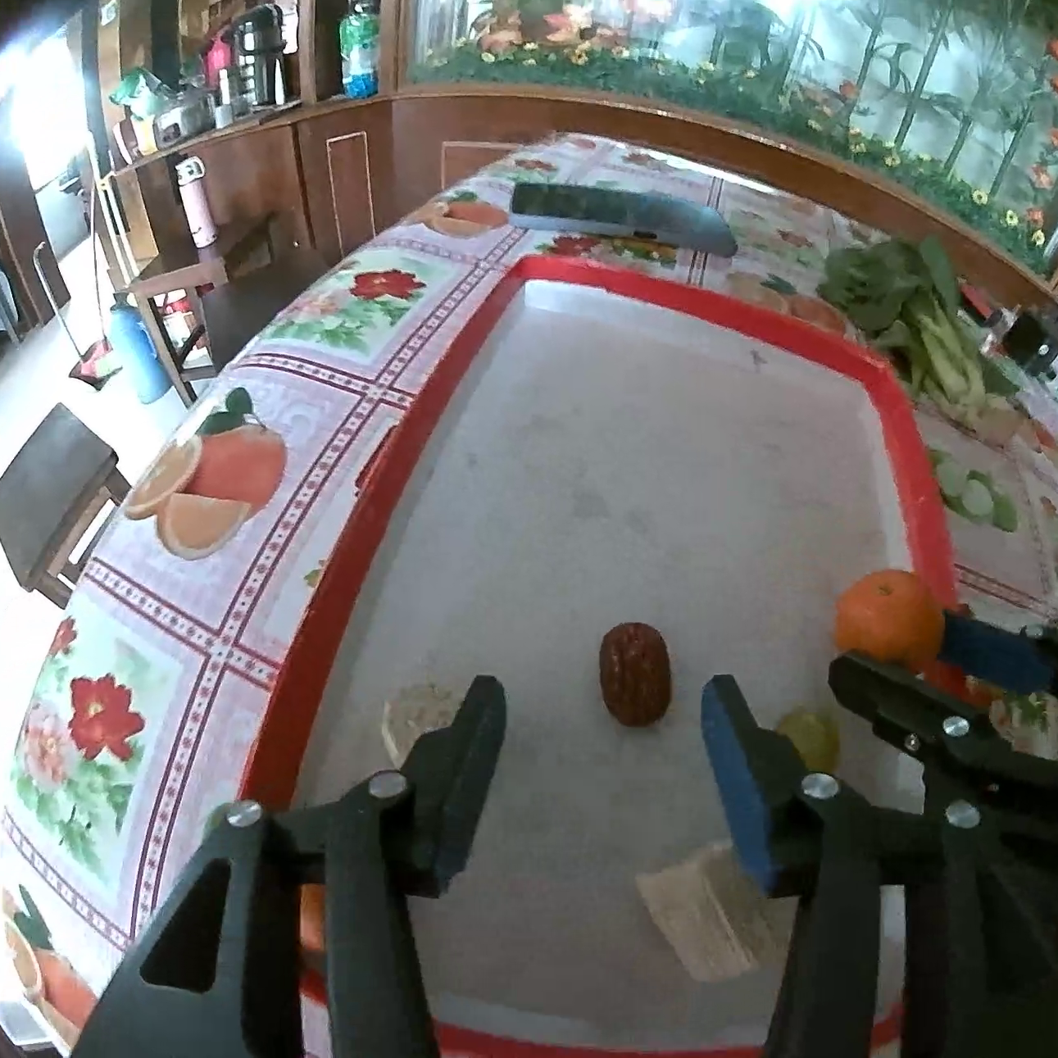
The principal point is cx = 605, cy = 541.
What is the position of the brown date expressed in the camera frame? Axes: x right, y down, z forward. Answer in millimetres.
9, 32, 137

